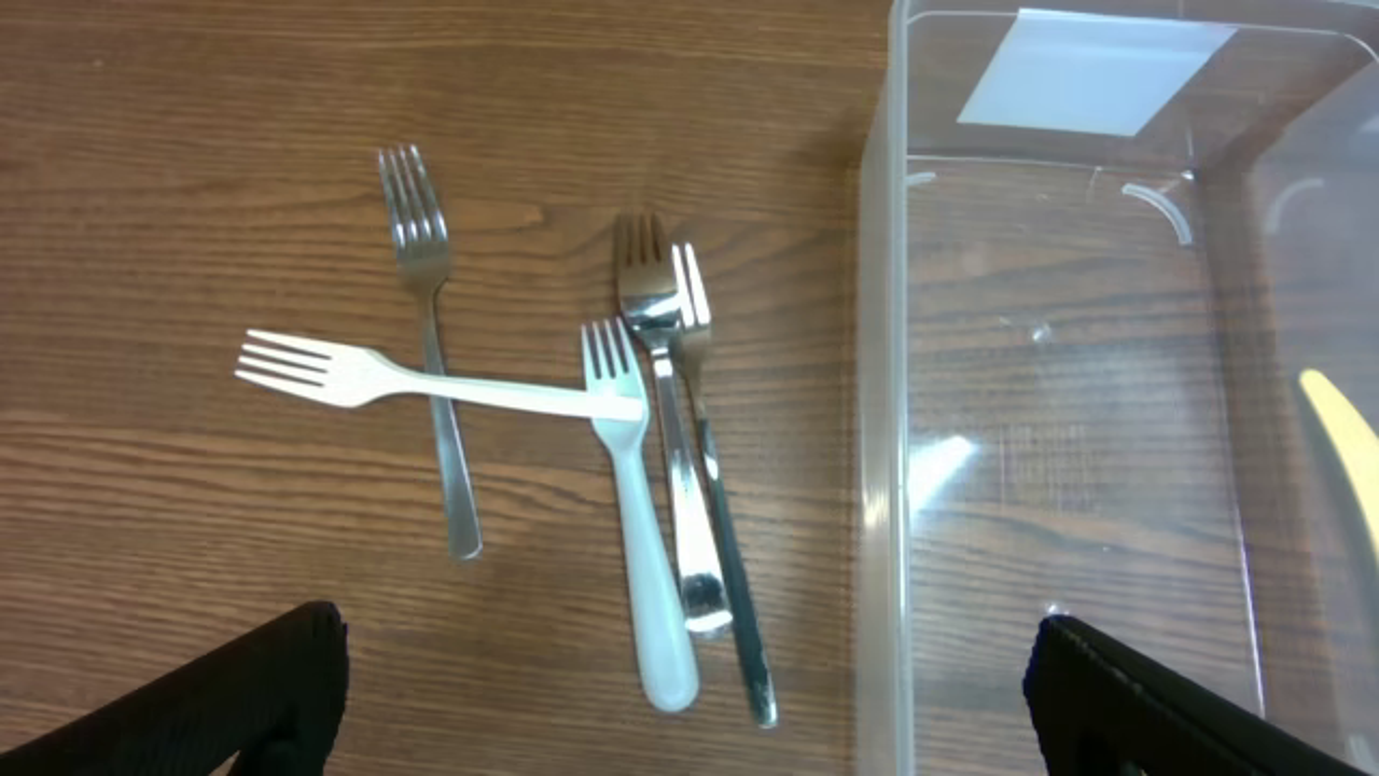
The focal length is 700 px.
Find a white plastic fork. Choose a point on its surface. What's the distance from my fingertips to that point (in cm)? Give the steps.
Where the fingertips would meet: at (684, 638), depth ~ 9.5 cm
White plastic fork: at (332, 373), depth ~ 30.5 cm
Ahead = object depth - fingertip depth = 30.5 - 9.5 = 21.0 cm
Right of the fingertips ~ -15.6 cm
Down from the fingertips ~ -4.1 cm
Distance = sqrt(ahead**2 + right**2 + down**2) = sqrt(21.0**2 + (-15.6)**2 + (-4.1)**2) = 26.5 cm
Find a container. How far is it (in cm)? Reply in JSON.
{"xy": [1117, 244], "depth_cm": 32.5}
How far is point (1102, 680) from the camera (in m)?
0.079
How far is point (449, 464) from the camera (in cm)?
29.9
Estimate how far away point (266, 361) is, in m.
0.310
